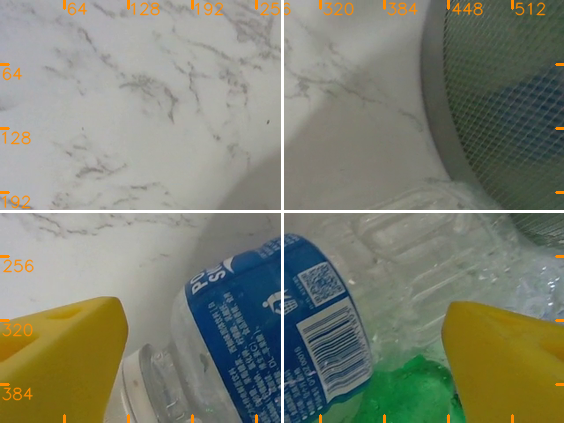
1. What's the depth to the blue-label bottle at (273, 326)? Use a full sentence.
The distance from the camera to the blue-label bottle at (273, 326) is 0.100 m.
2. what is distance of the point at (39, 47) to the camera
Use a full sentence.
The camera depth at the point at (39, 47) is 0.137 m.
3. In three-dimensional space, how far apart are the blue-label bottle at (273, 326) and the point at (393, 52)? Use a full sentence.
The Euclidean distance from the blue-label bottle at (273, 326) to the point at (393, 52) measures 0.158 m.
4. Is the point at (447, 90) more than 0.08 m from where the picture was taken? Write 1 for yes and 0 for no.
1
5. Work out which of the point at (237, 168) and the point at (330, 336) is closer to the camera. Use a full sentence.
From the camera's viewpoint, the closer of the point at (237, 168) and the point at (330, 336) is the point at (330, 336).
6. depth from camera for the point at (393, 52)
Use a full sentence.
The z-distance from the camera to the point at (393, 52) is 0.184 m.
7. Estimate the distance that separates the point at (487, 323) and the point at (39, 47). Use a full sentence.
distance from the point at (487, 323) to the point at (39, 47) is roughly 0.180 m
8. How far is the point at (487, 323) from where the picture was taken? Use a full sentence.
From the lens, the point at (487, 323) is about 0.076 m away.
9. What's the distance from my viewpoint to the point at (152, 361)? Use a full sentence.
The point at (152, 361) sits 0.112 m from the camera.
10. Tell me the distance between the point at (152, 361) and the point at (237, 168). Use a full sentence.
The point at (152, 361) and the point at (237, 168) are 0.087 m apart.
